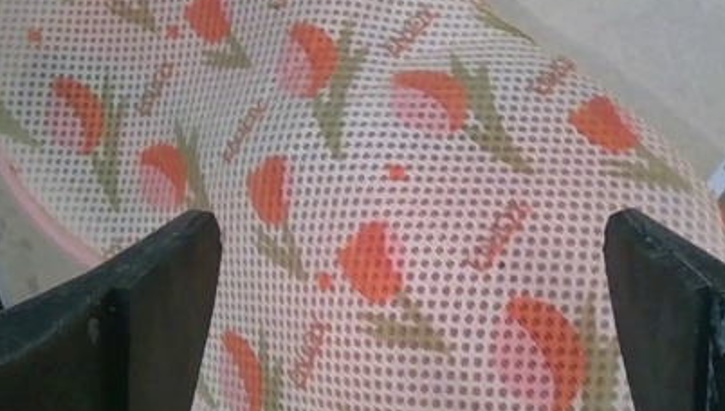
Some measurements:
What is the distance between the camera and the spot at pixel x=612, y=377?
A. 18.9 centimetres
B. 40.0 centimetres
Answer: A
What is the distance between the camera and the spot at pixel x=597, y=334?
A. 19.3 centimetres
B. 37.4 centimetres
C. 72.3 centimetres
Answer: A
Tell which is farther away: the spot at pixel x=280, y=27 or the spot at pixel x=585, y=118.
A. the spot at pixel x=280, y=27
B. the spot at pixel x=585, y=118
Answer: A
